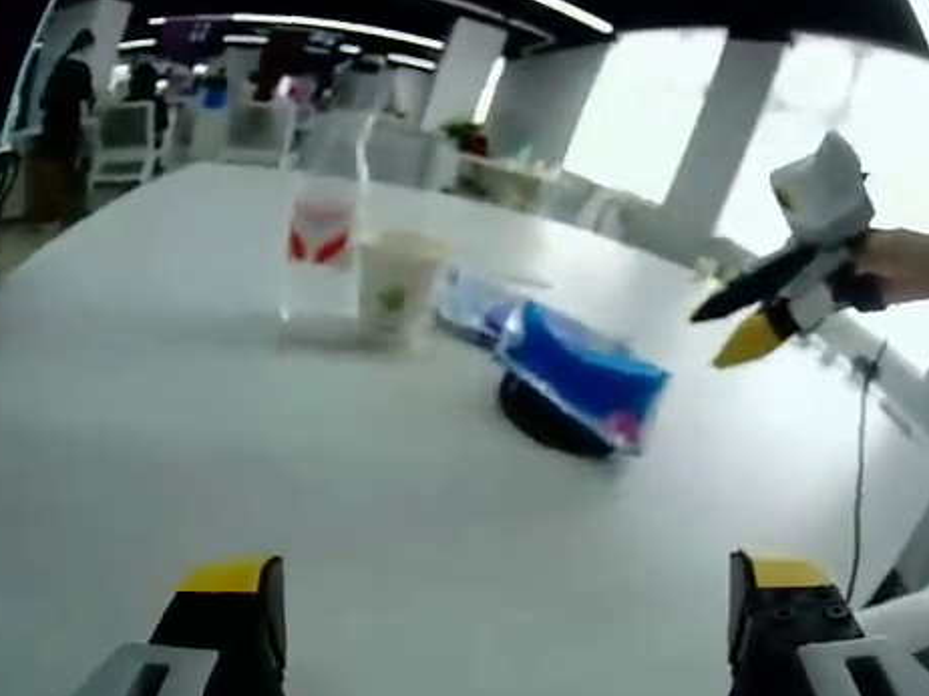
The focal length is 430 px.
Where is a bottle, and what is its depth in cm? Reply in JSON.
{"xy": [320, 284], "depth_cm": 29.7}
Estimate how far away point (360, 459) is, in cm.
23.4
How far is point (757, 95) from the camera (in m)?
2.044
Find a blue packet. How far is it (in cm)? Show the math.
Pixel: (584, 371)
Endpoints: (507, 322), (649, 417)
Size in pixels = √((649 - 507)² + (417 - 322)²) = 171 px
Real size ≈ 13.3 cm
Distance from the camera = focal length · real size / size in pixels = 430 · 13.3 / 171 = 33.4 cm
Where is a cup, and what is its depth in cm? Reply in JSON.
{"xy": [401, 264], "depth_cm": 30.5}
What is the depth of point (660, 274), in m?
1.054
